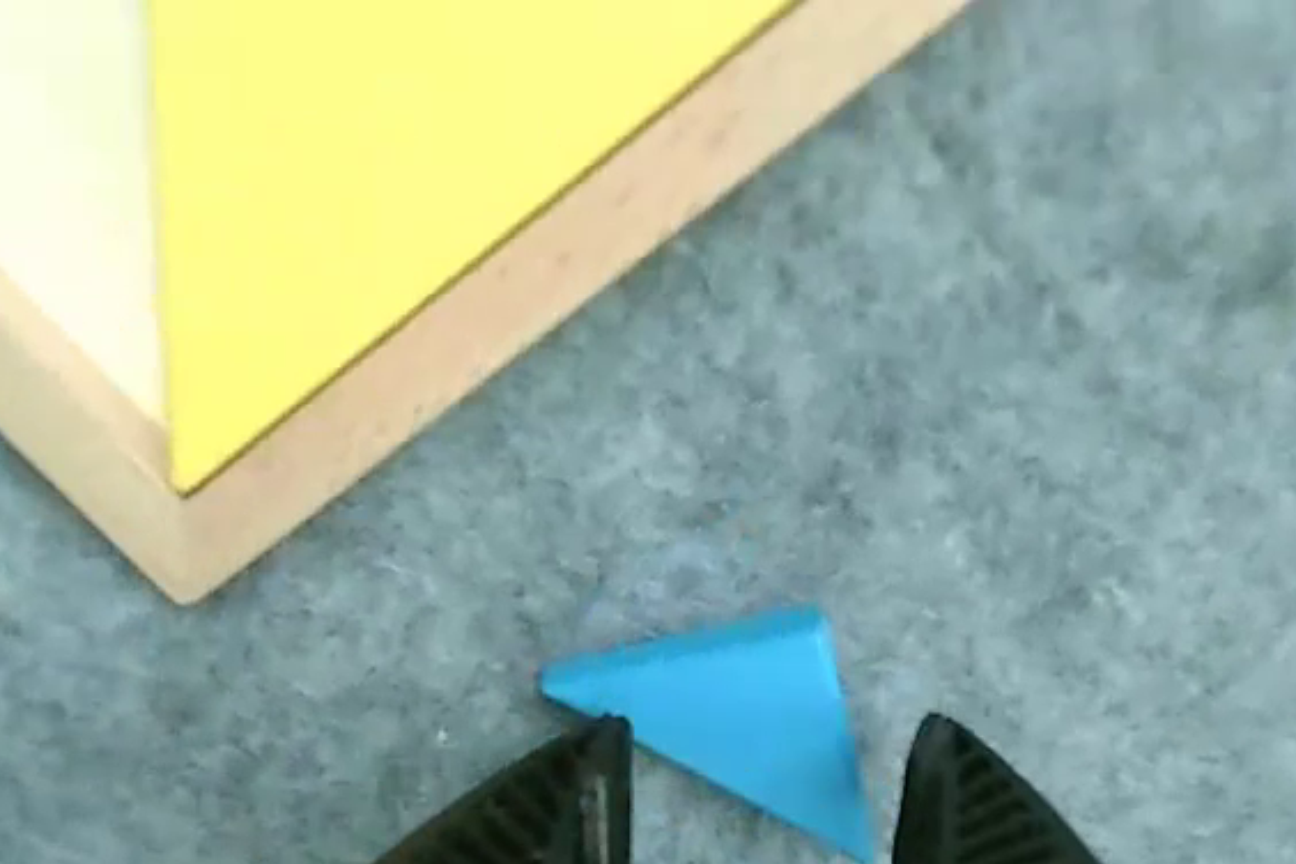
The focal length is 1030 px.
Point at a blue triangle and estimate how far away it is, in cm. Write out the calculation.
Pixel: (741, 702)
Edges: (703, 775), (789, 610)
Apparent size = √((789 − 703)² + (775 − 610)²) = 186 px
Real size ≈ 2.2 cm
Depth = focal length × real size / apparent size = 1030 × 2.2 / 186 = 12.2 cm
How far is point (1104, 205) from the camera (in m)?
0.112
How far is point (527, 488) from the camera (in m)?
0.122
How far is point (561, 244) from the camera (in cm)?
10.4
